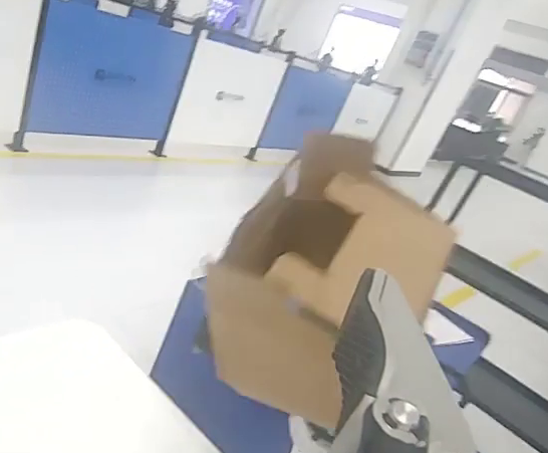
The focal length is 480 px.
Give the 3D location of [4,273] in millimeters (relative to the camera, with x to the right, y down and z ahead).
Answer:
(-1205, 211, 1974)

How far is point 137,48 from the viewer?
12.330ft

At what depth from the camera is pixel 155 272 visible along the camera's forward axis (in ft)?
8.605

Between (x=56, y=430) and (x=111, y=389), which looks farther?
(x=111, y=389)

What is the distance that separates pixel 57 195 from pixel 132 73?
1410 mm

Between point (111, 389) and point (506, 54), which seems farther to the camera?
point (506, 54)

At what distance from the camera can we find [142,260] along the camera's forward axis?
2.663m

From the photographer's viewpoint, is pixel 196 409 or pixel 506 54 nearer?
pixel 196 409

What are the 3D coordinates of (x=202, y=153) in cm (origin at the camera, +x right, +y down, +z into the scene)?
(-73.3, -77.2, 511.1)

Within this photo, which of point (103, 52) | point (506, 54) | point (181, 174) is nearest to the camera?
point (103, 52)

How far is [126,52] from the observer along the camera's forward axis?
3696 millimetres

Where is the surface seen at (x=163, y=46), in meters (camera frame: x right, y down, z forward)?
(-0.889, -1.496, 3.968)

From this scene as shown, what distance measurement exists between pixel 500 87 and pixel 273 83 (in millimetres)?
3323

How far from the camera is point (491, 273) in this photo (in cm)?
199.7

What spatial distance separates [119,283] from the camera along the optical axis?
235.3cm

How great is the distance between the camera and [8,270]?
201.5cm

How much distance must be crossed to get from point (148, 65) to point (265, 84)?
1.606 m

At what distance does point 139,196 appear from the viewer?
11.490 feet

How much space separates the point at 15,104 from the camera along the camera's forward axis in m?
3.142

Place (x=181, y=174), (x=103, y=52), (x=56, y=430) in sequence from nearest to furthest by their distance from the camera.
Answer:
(x=56, y=430), (x=103, y=52), (x=181, y=174)

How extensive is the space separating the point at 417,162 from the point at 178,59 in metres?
4.144

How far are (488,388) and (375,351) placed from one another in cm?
204.9

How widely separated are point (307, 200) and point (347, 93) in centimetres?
638.3
